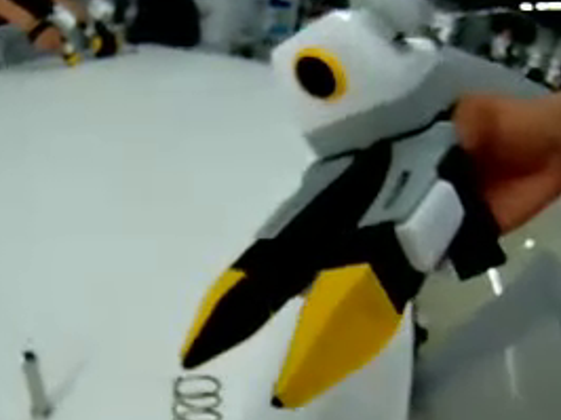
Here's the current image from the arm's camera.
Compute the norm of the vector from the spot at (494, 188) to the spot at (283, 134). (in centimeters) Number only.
67.7
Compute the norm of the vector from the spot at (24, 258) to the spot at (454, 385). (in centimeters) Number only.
42.0
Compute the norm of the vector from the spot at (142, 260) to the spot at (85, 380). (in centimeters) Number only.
16.2
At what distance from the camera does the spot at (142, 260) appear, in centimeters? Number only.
42.9
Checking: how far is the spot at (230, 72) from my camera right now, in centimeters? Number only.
137.1
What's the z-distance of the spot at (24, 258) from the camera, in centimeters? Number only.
39.3
